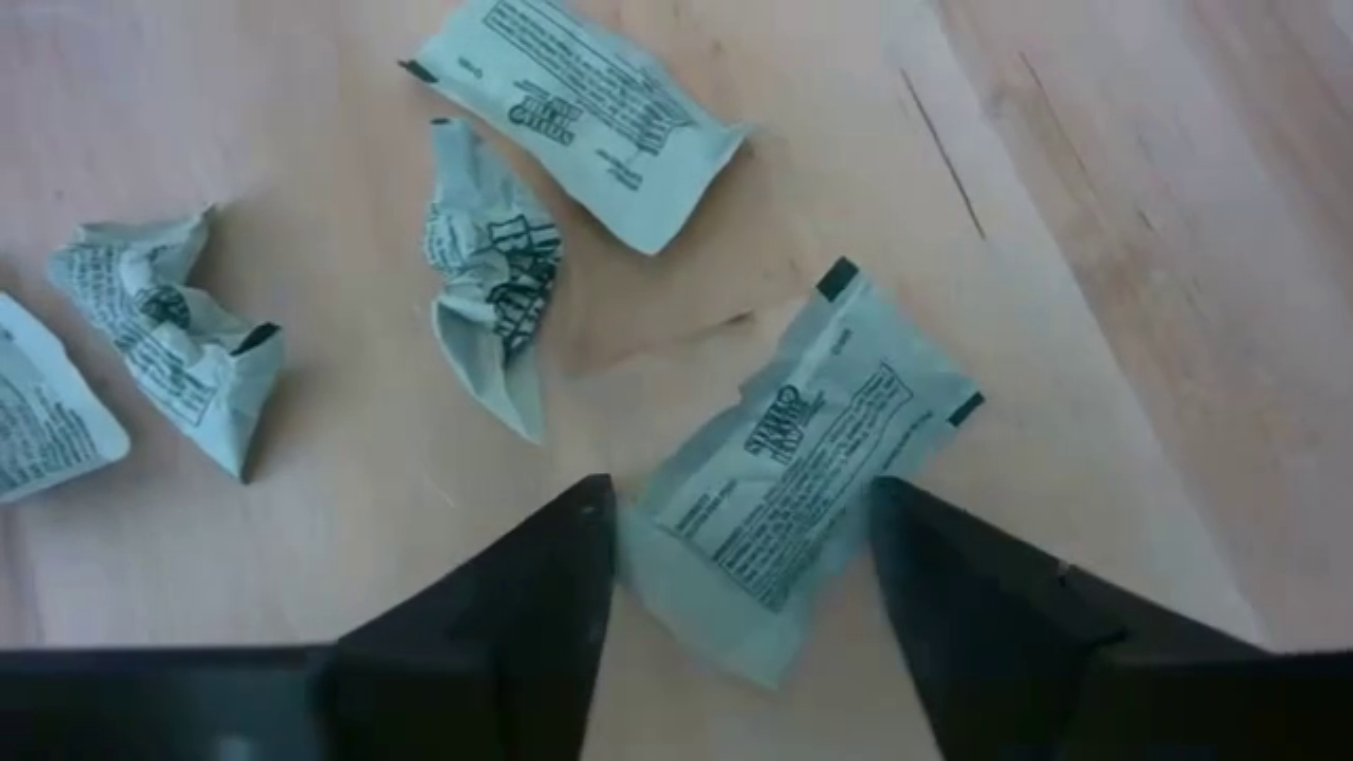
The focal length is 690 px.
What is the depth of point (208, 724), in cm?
3.5
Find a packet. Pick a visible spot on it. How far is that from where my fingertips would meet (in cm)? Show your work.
Where the fingertips would meet: at (745, 506), depth ≈ 11.0 cm
Packet: at (745, 521), depth ≈ 10.5 cm
Ahead = object depth − fingertip depth = 10.5 − 11.0 = -0.5 cm
Right of the fingertips ≈ 0.0 cm
Down from the fingertips ≈ 0.2 cm
Distance = √(ahead² + right² + down²) = √((-0.5)² + 0.0² + 0.2²) = 0.5 cm
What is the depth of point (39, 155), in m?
0.116
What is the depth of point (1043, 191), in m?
0.121
